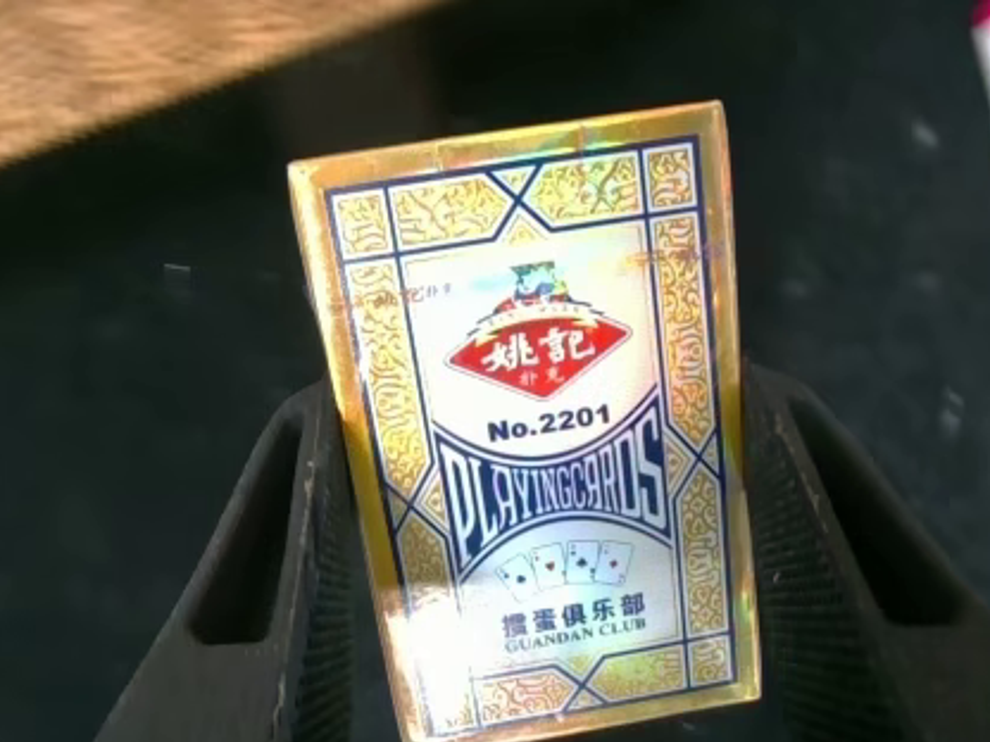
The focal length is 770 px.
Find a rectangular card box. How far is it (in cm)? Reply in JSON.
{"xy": [522, 262], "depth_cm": 10.3}
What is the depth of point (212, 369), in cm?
19.2
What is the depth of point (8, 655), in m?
0.195
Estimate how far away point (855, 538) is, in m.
0.088
